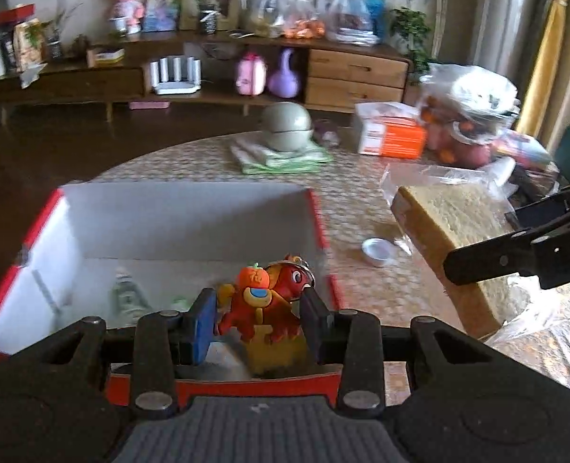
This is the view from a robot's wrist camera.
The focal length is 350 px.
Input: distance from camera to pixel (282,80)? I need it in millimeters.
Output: 1668 mm
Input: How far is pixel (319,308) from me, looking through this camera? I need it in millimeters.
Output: 126 mm
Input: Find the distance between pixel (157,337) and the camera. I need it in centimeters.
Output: 9 cm
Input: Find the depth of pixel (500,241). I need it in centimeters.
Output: 14 cm
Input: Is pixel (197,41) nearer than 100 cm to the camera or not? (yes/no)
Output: no
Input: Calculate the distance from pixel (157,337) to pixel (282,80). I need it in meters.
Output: 1.77 m
